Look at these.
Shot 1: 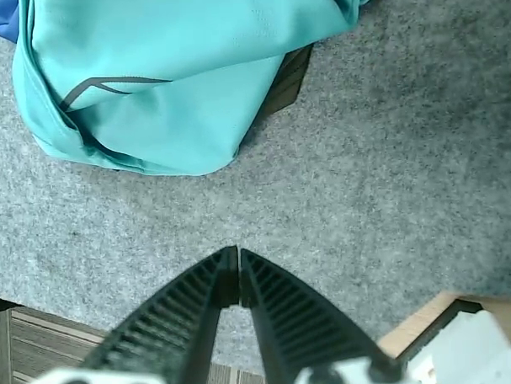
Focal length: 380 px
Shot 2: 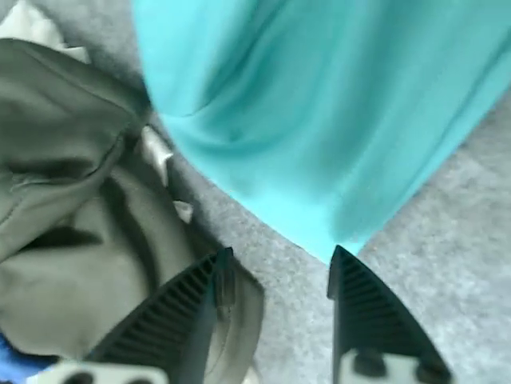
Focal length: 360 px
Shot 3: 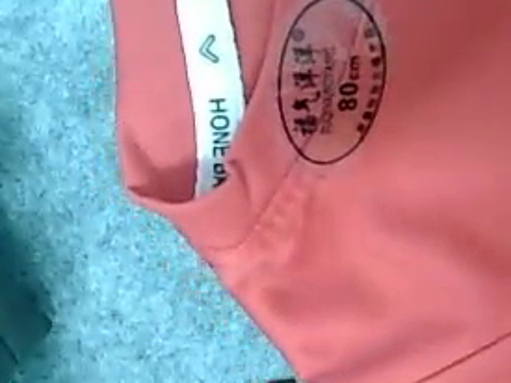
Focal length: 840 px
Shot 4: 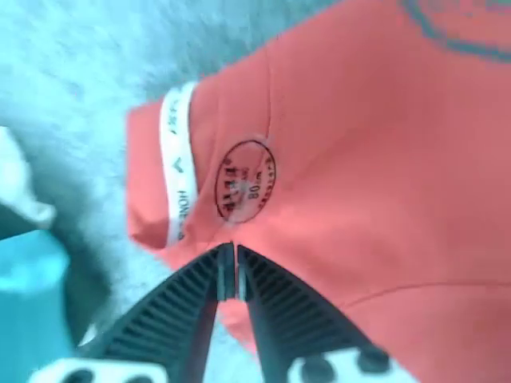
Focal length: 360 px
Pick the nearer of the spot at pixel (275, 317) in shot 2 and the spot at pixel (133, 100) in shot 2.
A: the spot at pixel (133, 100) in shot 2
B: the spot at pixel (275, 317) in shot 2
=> A
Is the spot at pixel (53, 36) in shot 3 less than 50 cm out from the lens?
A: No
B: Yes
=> B
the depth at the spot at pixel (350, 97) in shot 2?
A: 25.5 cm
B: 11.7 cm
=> B
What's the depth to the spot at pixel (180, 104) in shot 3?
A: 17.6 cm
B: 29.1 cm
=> A
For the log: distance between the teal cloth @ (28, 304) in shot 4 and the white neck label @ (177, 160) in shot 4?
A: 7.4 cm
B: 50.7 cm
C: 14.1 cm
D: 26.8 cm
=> A
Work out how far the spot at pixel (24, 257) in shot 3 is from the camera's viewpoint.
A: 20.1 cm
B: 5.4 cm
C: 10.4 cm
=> A
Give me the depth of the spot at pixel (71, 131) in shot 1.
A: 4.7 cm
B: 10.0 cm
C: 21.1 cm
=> C
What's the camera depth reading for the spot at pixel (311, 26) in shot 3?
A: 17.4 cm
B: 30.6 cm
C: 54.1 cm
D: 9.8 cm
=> A
